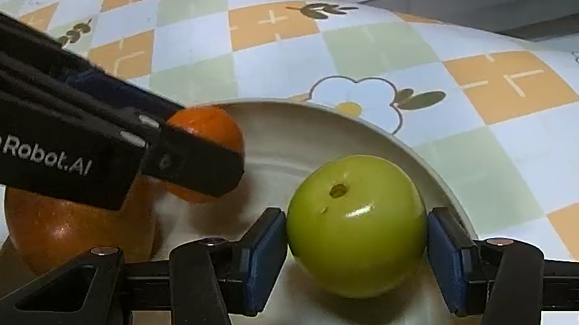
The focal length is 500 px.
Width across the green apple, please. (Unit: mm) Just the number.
40

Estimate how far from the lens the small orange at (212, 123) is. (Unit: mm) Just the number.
187

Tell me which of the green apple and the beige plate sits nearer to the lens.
green apple

